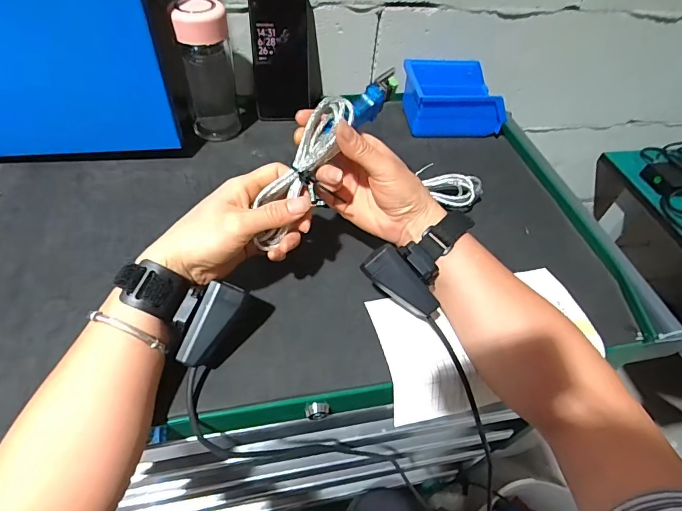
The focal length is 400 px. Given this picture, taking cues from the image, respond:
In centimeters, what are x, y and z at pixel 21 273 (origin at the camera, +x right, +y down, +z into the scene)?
(-31.6, 1.7, 40.0)

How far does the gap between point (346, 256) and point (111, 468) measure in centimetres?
27.4

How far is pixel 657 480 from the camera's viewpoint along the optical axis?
0.826ft

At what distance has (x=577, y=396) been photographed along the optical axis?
0.301 meters

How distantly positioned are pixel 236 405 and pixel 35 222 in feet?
1.029

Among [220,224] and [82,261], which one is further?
[82,261]

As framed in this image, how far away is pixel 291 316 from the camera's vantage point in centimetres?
38.4

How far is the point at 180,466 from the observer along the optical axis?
438 millimetres

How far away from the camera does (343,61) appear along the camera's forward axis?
61.3 centimetres

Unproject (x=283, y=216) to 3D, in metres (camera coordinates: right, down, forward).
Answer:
(-0.046, -0.031, 0.326)

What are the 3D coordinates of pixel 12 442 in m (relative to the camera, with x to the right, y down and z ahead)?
(-0.209, 0.119, 0.257)

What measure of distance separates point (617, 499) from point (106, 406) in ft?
1.098

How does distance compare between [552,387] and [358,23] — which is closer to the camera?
[552,387]

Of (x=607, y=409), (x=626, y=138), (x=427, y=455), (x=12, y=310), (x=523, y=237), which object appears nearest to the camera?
(x=607, y=409)

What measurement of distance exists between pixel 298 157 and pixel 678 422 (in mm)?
1483

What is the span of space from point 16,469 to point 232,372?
0.487 ft

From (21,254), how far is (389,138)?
0.476m

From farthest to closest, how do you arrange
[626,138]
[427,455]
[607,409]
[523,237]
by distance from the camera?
[626,138] > [427,455] > [523,237] > [607,409]

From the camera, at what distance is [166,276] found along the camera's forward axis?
301 mm

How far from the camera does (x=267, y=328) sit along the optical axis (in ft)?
1.235

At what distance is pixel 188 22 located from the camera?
0.447 m

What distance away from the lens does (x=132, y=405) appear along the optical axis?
0.937ft

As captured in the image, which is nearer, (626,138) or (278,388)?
(278,388)
